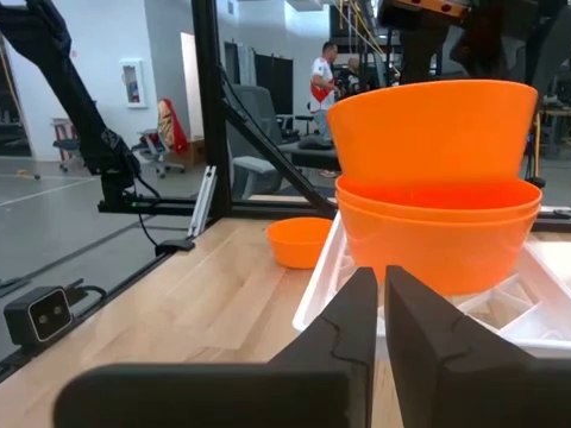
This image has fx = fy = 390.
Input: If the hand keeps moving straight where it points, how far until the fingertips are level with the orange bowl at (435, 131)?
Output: About 6.8 centimeters, forward only.
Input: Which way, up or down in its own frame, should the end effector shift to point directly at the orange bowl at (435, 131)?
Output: You'd move up.
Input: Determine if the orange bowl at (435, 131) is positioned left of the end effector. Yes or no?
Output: No.
